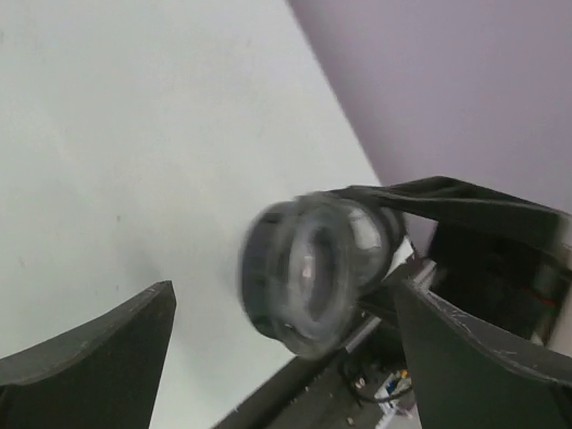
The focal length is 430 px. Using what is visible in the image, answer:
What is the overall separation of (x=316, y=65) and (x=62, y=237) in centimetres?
59.8

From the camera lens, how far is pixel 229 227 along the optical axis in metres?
0.558

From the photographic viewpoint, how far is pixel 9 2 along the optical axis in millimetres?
467

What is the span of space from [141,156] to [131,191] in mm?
50

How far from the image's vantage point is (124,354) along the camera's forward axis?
0.106 metres

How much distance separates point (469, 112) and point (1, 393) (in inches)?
31.94

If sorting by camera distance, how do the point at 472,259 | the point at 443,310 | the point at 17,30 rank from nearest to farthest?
the point at 443,310 → the point at 472,259 → the point at 17,30

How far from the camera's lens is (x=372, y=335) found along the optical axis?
2.103ft

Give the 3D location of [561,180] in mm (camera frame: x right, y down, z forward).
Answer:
(451, -55, 698)

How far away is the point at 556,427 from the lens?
0.062 metres

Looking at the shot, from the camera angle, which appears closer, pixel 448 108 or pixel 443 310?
pixel 443 310

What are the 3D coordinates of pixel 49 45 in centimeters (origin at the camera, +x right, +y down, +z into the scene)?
(-26.2, -18.7, 48.1)

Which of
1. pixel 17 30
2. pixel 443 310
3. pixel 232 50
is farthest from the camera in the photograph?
pixel 232 50

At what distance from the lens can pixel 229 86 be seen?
0.657 meters

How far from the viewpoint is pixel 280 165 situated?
667 mm

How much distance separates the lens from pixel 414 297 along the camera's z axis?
0.132 meters

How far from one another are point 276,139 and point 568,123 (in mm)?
459

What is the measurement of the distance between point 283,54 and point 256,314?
2.274 ft

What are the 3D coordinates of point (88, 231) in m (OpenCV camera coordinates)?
(-0.201, 0.018, 0.435)

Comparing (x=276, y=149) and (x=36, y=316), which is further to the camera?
(x=276, y=149)

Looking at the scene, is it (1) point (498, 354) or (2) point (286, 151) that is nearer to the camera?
(1) point (498, 354)

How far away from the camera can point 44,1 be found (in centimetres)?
49.6

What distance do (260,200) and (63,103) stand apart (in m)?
0.269
